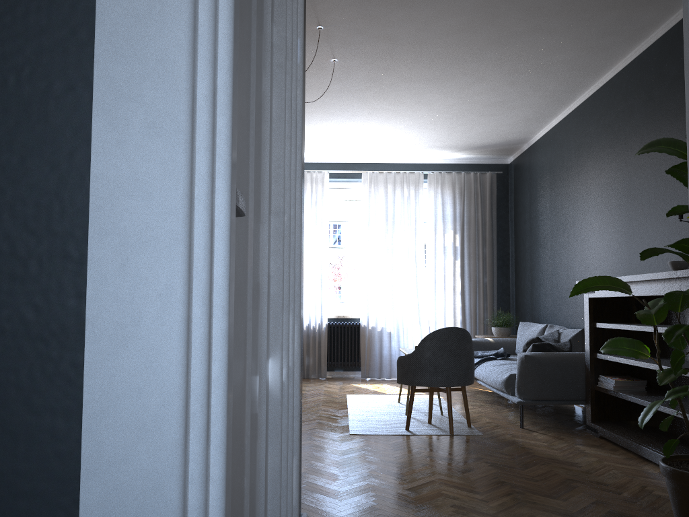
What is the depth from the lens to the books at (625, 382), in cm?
434.3
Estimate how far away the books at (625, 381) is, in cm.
434.1
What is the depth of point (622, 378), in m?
4.333
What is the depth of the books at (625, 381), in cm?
434.1
